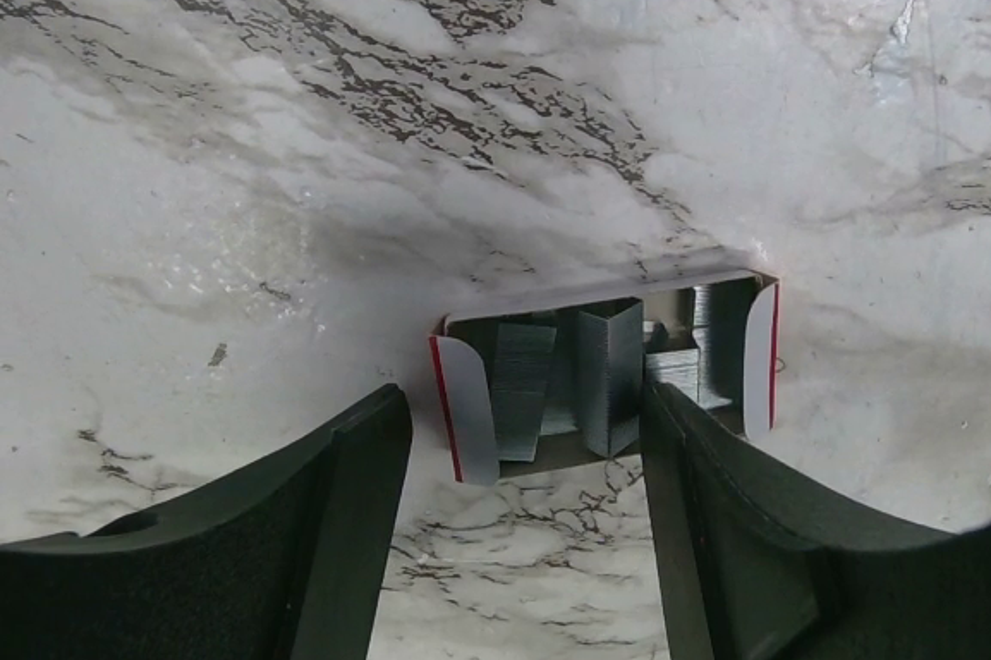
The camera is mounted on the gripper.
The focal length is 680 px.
L/R of the small box located at (708, 322) w.r.t. gripper = Right
the small box located at (708, 322) camera depth = 14.9 cm
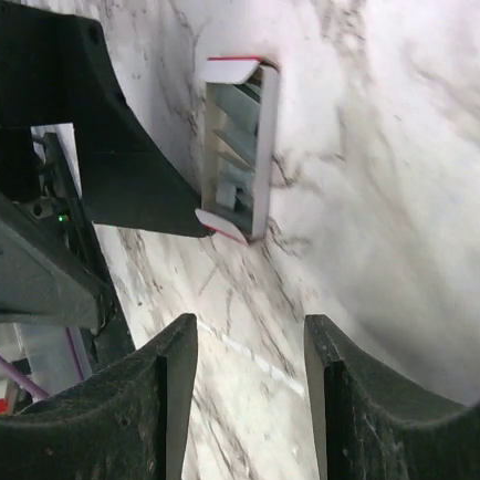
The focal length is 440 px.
L/R of the marble located at (447, 181) w.r.t. gripper = Right
the small box located at (242, 83) camera depth = 17.6 cm
